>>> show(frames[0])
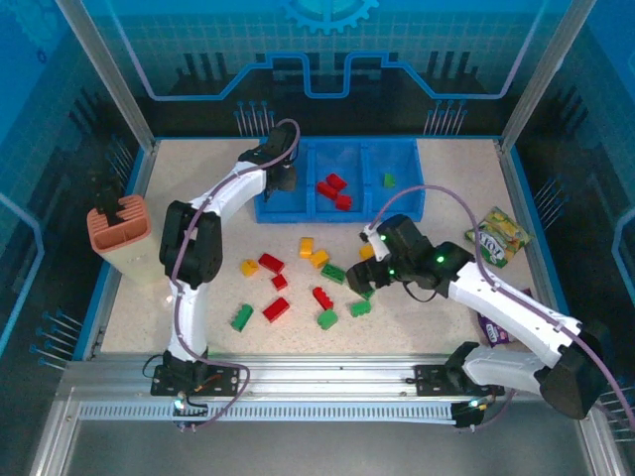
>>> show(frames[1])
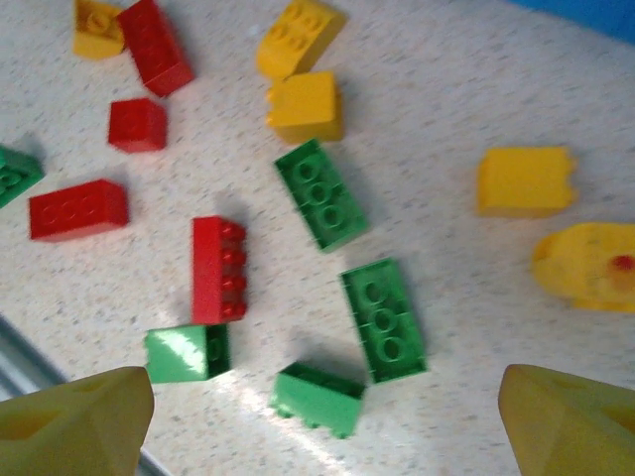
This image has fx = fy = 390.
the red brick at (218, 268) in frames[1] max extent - 6.3 cm
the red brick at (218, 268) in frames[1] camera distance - 22.6 cm
